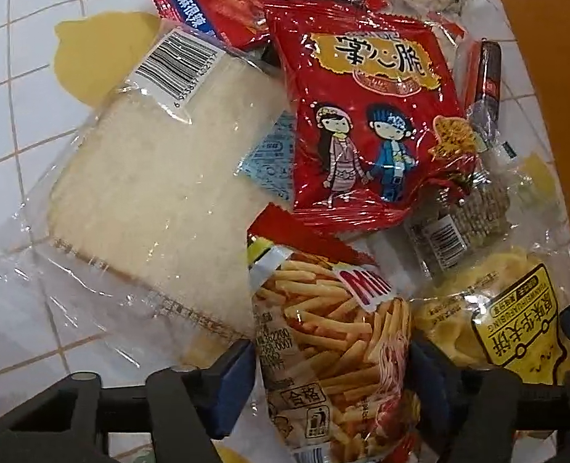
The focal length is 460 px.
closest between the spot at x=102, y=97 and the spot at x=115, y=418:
The spot at x=115, y=418
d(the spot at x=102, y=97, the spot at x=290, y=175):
11.4 cm
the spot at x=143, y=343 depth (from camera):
18.8 cm
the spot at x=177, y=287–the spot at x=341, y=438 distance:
8.8 cm
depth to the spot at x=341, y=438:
12.3 cm
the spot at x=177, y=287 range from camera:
17.7 cm
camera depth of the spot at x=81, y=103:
22.1 cm
